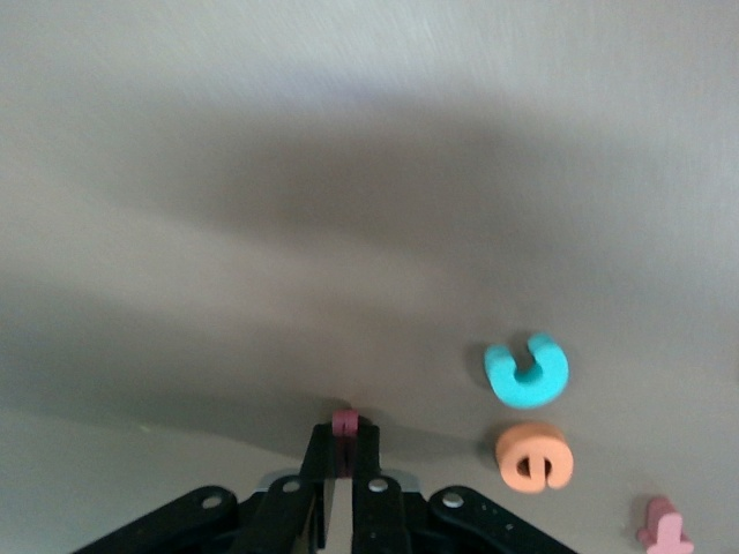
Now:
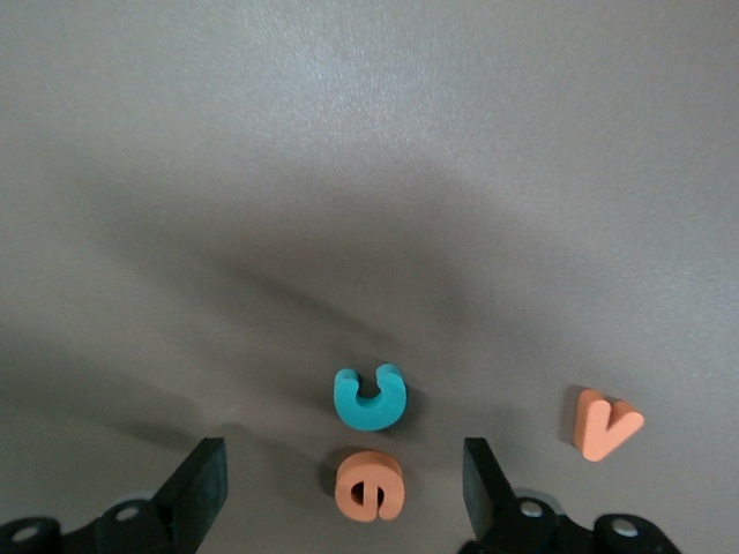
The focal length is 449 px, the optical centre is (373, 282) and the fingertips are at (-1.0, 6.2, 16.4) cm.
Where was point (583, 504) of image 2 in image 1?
out of view
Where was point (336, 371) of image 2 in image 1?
[484, 346]
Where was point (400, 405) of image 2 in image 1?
[562, 379]
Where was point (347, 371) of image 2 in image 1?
[498, 347]
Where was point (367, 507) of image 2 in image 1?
[535, 478]
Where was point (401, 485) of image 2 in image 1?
[568, 453]
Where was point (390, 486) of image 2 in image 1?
[557, 456]
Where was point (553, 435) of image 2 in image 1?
[732, 383]
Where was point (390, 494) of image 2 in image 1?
[558, 464]
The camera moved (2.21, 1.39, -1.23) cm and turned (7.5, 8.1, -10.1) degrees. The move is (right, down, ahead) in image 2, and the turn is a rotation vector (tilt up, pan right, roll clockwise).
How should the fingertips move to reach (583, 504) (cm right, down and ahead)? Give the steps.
In image 1: out of view, so can't triangulate
Depth by eye ≈ 17.6 cm
Right of the camera ≈ 8.4 cm
Down from the camera ≈ 8.8 cm
From the fingertips = (right, down, depth) − fingertips = (8.4, 8.8, 17.6) − (-1.0, 6.2, 16.4) = (9.4, 2.6, 1.2) cm
Between the fingers? no
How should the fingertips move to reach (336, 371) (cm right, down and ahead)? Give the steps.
In image 1: (484, 346)
Lens distortion: small
Without the rotation = (484, 346) rotated by (-7.5, -8.1, 10.1) degrees = (403, 418)
Shift in x = 403 − 336 = 67 px
Pixels from centre = 403 − 373 = 30 px
Depth = (focal length × move right − pixels from centre × move ahead) / shift = (449 × 2.21 − 30 × (-1.23)) / 67 = (992.29 − (-36.9)) / 67 = 1029.19 / 67 = 15.4 cm
Right of the camera = (x − centre x) × depth / focal length = (336 − 373) × 15.4 / 449 = -1.3 cm
Down from the camera = (y − centre y) × depth / focal length = (371 − 282) × 15.4 / 449 = 3.1 cm
From the fingertips = (right, down, depth) − fingertips = (-1.3, 3.1, 15.4) − (-1.0, 6.2, 16.4) = (-0.3, -3.1, -1.0) cm
Between the fingers? no
